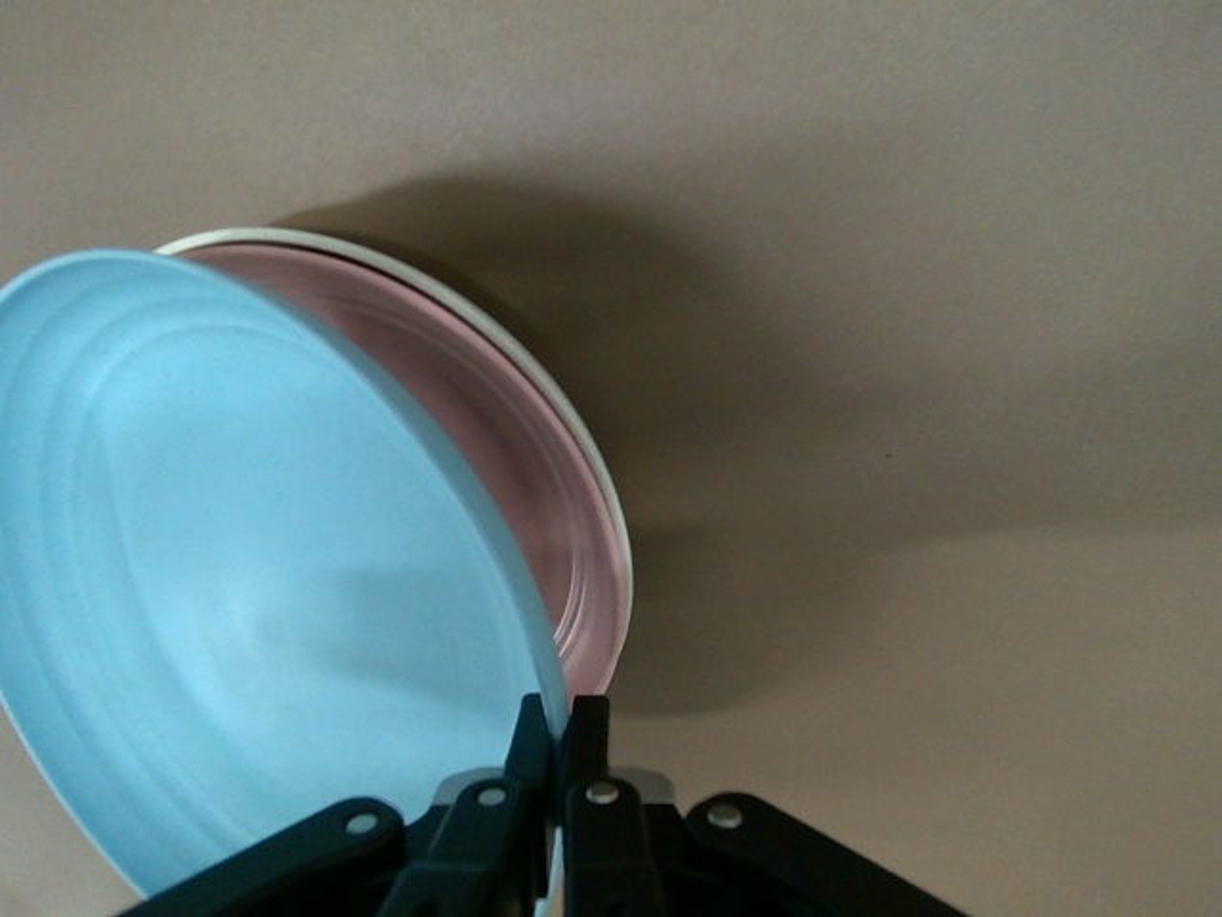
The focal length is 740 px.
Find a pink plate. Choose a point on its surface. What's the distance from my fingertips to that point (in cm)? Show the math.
Where the fingertips would meet: pixel (566, 730), depth ≈ 16.4 cm
Pink plate: pixel (516, 480), depth ≈ 18.9 cm
Ahead = object depth - fingertip depth = 18.9 - 16.4 = 2.5 cm
Right of the fingertips ≈ -1.4 cm
Down from the fingertips ≈ -5.5 cm
Distance = sqrt(ahead^2 + right^2 + down^2) = sqrt(2.5^2 + (-1.4)^2 + (-5.5)^2) = 6.2 cm
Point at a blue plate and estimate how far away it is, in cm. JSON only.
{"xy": [249, 595], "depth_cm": 17.4}
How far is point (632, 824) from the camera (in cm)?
10.8
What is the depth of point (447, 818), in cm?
11.2
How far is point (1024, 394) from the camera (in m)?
0.187
